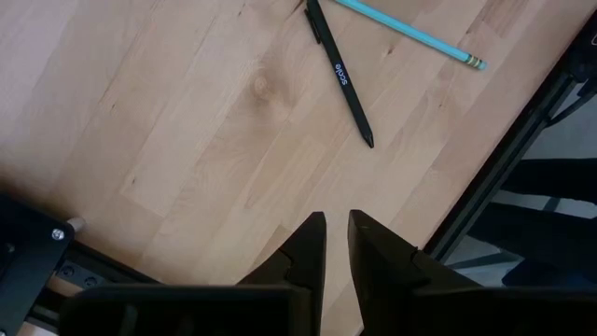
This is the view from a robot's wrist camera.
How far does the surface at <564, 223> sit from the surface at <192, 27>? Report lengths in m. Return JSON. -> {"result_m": 0.932}
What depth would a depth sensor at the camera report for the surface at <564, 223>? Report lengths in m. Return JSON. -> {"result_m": 0.746}
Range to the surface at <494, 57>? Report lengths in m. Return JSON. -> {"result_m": 0.282}
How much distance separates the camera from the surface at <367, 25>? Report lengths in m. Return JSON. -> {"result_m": 0.265}
